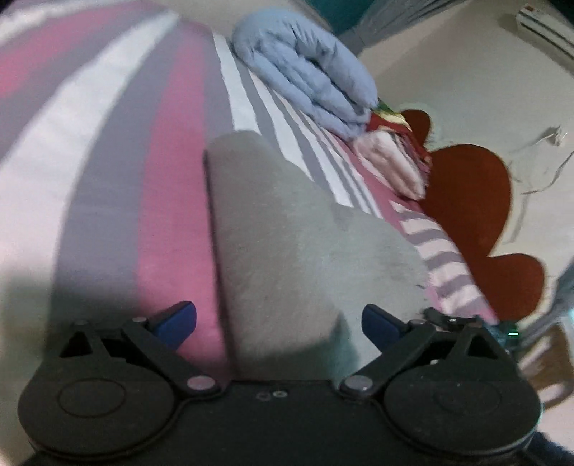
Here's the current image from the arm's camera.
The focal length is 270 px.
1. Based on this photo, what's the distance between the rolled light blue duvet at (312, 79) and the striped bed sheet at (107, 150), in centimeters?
Straight line: 77.8 cm.
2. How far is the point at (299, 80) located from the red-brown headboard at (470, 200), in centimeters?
About 98.3 cm.
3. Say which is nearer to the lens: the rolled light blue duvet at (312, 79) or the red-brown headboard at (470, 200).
I'd say the rolled light blue duvet.
